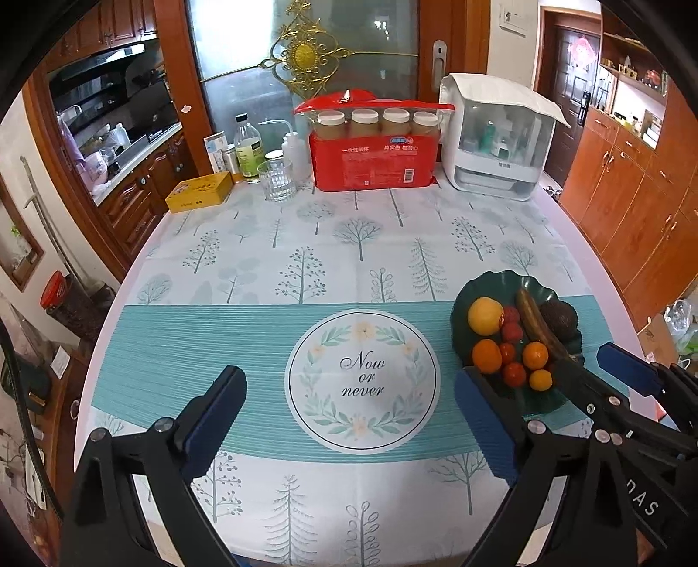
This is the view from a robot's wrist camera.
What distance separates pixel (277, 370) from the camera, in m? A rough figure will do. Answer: 0.35
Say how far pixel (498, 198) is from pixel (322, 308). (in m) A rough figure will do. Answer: 0.54
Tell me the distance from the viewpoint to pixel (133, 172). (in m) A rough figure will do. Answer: 1.09
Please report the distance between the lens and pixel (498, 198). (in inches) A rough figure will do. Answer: 23
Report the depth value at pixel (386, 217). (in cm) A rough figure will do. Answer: 54
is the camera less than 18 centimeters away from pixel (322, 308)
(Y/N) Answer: N.
